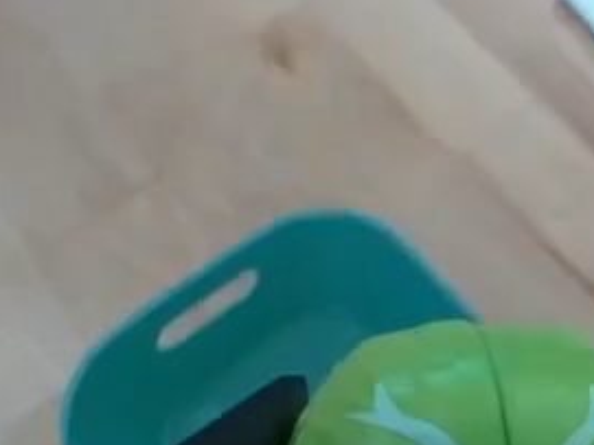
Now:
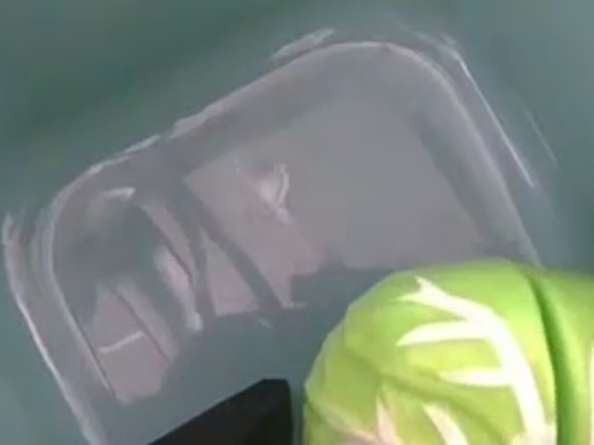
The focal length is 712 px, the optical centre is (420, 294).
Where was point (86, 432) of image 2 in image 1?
out of view
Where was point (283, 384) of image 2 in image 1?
on the gripper
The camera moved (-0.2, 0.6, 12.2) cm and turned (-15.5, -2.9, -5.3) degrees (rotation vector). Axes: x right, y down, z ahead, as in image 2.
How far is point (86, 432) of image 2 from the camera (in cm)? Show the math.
Same point in image 1: out of view, so can't triangulate
Depth by eye: about 11.2 cm
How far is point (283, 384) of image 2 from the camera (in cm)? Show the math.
Same point in image 1: it moves with the camera, so can't triangulate
Depth by eye: about 10.7 cm
